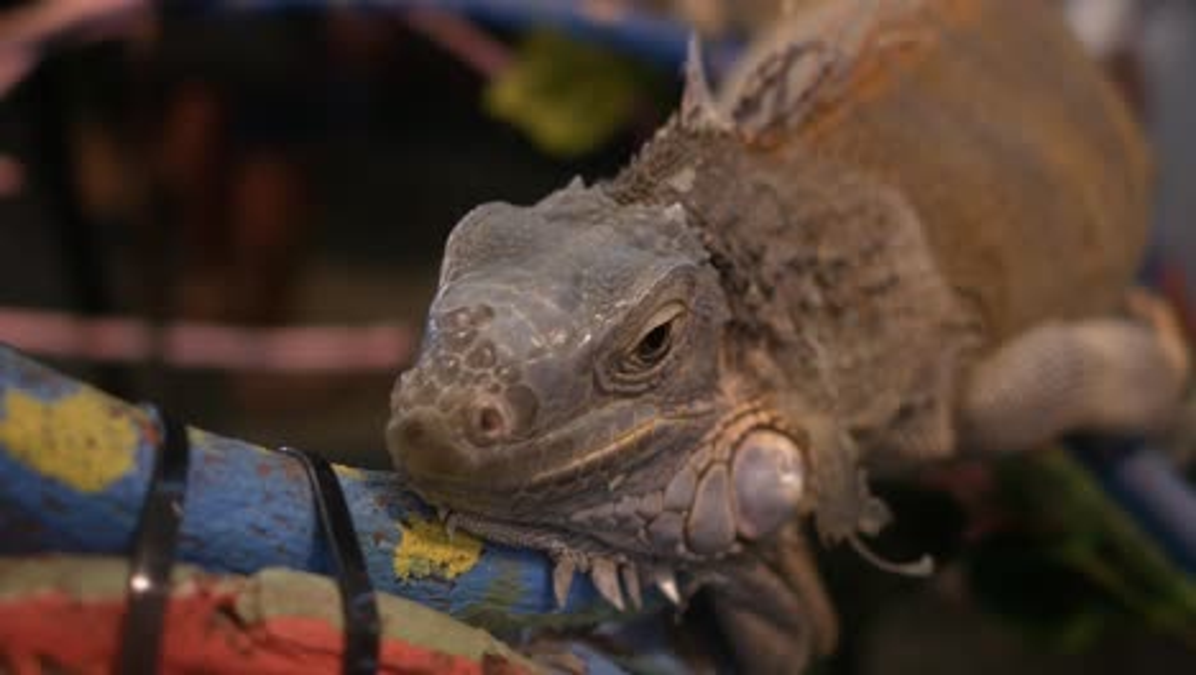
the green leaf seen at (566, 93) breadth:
4 cm
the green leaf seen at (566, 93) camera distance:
66 cm
